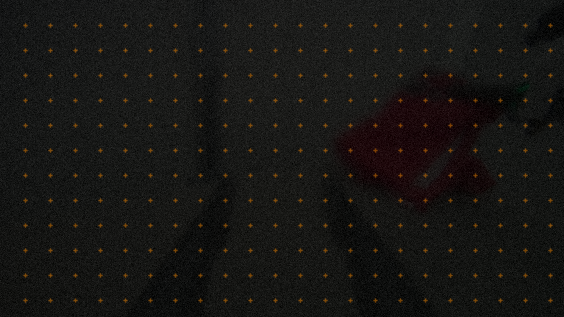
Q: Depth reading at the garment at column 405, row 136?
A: 31.2 cm
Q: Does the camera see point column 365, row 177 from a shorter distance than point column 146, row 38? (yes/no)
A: Yes
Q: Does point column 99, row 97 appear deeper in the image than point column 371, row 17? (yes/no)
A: No
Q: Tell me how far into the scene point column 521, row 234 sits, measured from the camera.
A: 27.4 cm
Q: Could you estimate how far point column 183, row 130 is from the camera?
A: 50.2 cm
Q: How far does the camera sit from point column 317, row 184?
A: 32.1 cm
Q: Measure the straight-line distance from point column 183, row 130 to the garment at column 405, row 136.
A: 45.6 cm
